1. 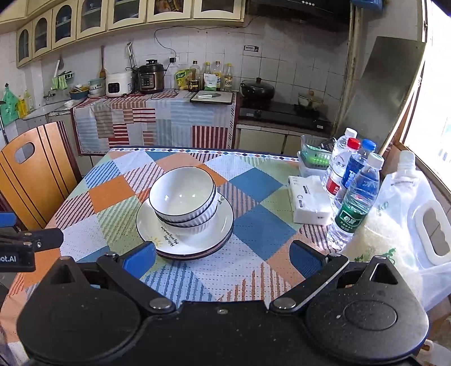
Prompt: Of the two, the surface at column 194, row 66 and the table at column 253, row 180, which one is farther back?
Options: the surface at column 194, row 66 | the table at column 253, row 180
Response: the surface at column 194, row 66

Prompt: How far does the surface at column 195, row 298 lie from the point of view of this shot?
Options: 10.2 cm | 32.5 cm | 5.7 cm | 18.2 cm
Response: 32.5 cm

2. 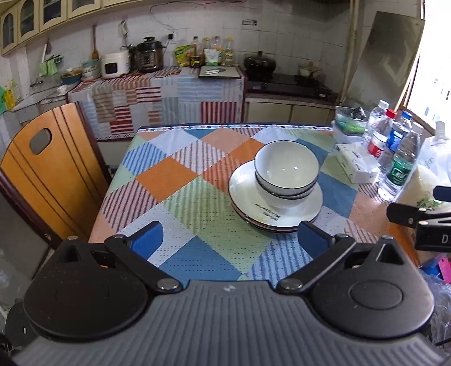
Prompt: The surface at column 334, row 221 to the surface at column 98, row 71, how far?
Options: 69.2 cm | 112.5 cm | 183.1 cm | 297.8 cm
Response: 183.1 cm

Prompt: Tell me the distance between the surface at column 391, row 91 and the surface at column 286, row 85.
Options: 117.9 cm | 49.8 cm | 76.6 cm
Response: 76.6 cm

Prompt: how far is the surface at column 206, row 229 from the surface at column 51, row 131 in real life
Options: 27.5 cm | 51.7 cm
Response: 51.7 cm

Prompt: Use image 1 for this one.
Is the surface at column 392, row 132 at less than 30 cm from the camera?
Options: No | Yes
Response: No

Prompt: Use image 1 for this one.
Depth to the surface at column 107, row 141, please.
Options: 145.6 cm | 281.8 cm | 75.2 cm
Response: 145.6 cm

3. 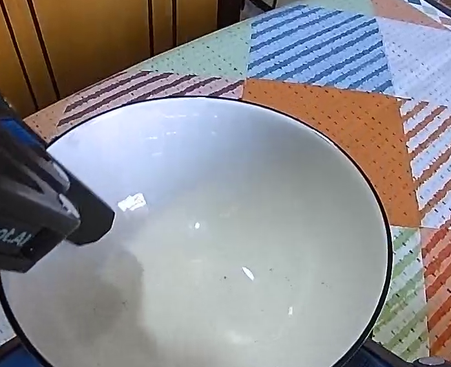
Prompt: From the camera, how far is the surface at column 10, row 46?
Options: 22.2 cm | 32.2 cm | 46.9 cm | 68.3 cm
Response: 46.9 cm

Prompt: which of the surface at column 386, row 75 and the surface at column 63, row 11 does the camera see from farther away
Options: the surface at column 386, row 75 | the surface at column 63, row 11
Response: the surface at column 63, row 11

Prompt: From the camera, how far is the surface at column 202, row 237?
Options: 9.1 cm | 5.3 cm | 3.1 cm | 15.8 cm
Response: 15.8 cm

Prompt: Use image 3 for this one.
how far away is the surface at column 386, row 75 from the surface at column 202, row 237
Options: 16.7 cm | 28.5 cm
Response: 28.5 cm

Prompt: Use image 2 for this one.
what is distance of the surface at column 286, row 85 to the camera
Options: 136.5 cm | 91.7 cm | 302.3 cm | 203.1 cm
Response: 136.5 cm

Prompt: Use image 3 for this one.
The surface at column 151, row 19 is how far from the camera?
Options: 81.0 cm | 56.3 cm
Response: 56.3 cm

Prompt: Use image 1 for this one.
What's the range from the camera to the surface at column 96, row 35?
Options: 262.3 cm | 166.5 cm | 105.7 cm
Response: 105.7 cm

